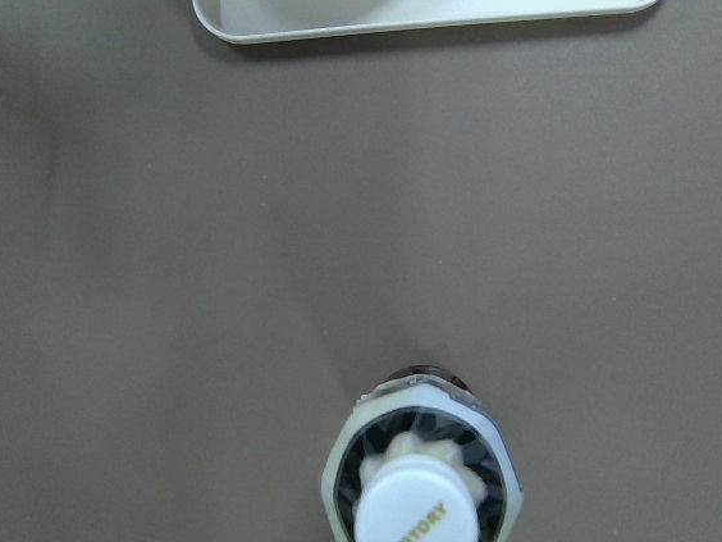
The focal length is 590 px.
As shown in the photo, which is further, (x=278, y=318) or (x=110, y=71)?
(x=110, y=71)

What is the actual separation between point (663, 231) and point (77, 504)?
1.272 ft

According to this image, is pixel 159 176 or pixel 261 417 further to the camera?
pixel 159 176

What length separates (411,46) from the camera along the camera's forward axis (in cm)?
37.5

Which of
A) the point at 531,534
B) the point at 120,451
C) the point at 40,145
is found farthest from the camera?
the point at 40,145

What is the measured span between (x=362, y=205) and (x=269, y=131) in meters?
0.08

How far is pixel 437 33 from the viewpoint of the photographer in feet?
1.23

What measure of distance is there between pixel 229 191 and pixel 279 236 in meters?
0.04

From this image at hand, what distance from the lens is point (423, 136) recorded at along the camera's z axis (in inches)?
14.46

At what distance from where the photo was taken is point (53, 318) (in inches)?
14.94

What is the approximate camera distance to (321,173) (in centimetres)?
37.1

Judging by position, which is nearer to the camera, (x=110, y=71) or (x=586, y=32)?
(x=586, y=32)

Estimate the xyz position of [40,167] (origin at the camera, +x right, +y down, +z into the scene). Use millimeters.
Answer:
(-211, -68, 394)

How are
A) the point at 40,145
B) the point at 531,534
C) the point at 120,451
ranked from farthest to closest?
the point at 40,145 > the point at 120,451 > the point at 531,534

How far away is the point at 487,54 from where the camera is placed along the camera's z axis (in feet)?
1.21

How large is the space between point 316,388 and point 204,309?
0.282ft

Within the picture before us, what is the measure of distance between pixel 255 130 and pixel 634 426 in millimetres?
289

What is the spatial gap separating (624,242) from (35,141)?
1.248ft

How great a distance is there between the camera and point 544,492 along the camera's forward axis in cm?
33.3

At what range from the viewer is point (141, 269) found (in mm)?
377

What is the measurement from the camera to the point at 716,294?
33.7 cm

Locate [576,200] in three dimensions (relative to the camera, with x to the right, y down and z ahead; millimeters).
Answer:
(129, -42, 352)

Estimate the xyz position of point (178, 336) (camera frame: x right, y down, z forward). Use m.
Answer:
(-0.113, 0.041, 0.369)
